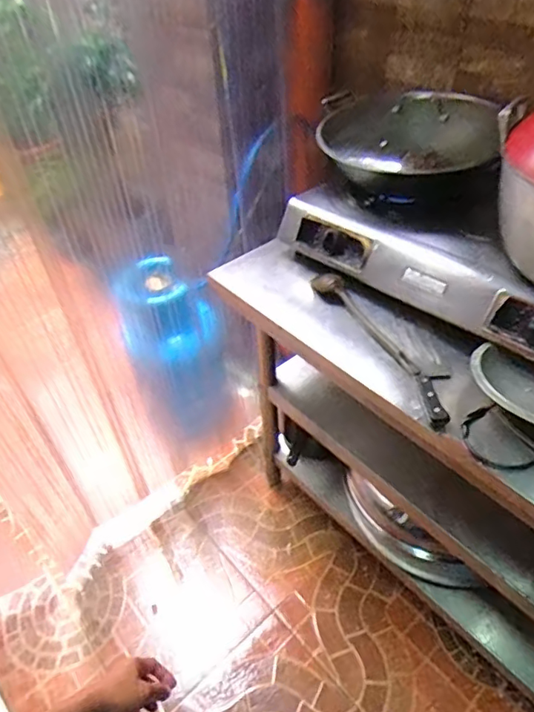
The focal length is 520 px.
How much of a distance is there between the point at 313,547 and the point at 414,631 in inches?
12.52

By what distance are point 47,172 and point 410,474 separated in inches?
66.16

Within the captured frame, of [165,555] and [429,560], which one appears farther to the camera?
[165,555]

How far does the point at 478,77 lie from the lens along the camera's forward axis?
44.17 inches

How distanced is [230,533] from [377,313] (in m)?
0.842

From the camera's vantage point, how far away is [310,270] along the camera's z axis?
1.063m

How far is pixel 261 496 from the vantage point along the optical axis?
154.8 cm

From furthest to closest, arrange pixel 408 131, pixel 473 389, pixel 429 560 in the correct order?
pixel 429 560 > pixel 408 131 > pixel 473 389

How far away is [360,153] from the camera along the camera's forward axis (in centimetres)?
104.4

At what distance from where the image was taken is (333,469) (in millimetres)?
1419

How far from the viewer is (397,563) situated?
4.012ft

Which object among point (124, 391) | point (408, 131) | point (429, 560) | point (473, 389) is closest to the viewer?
point (473, 389)

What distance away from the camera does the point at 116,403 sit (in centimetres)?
138.8

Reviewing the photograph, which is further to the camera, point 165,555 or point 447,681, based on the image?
point 165,555

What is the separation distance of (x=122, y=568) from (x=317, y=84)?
4.396ft

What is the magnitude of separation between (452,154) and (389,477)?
2.327 feet

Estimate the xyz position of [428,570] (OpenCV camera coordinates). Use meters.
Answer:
(0.362, 0.482, 1.164)

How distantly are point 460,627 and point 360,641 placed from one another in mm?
256

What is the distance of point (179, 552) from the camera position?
1436 millimetres

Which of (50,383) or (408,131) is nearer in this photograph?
(408,131)

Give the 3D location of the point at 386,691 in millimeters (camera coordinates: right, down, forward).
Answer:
(270, 762, 1176)

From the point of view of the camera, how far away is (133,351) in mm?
1381

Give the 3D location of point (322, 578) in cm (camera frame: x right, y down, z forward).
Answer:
(14.6, 58.1, 135.5)
